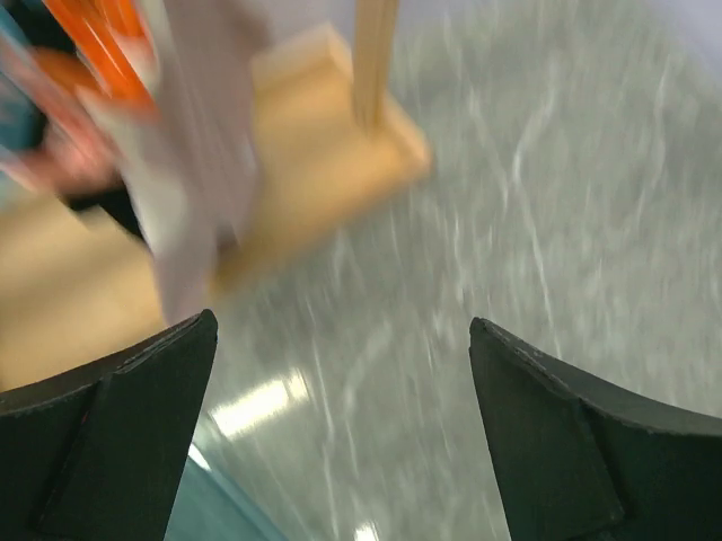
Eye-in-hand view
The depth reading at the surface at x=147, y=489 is 103 mm.
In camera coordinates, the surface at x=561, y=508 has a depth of 82 mm.
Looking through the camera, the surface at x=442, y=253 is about 506 mm away.
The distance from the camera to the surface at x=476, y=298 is 488 mm.
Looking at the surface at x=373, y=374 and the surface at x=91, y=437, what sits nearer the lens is the surface at x=91, y=437.
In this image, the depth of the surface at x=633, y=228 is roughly 529 mm.
